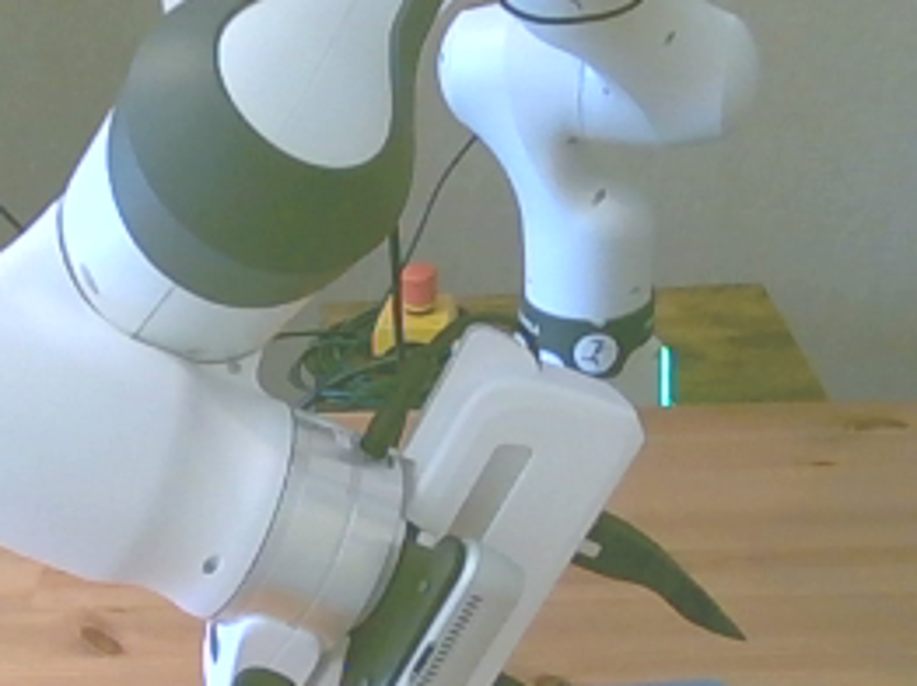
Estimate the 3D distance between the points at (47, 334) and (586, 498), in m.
0.207
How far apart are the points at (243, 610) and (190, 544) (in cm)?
3.4
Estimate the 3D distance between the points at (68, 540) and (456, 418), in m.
0.144
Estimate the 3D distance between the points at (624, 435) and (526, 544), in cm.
5.6
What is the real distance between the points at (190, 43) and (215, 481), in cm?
14.2
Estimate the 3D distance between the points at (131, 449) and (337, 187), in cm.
11.0
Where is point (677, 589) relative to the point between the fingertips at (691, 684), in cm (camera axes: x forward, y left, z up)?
-3.9, 1.5, 4.4
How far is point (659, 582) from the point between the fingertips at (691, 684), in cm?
6.7
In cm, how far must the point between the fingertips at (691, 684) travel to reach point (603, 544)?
9.7
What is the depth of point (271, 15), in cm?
43.0
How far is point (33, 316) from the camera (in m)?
0.456
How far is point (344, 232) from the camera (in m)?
0.436
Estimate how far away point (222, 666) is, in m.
0.523
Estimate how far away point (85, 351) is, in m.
0.455
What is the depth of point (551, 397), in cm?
49.5
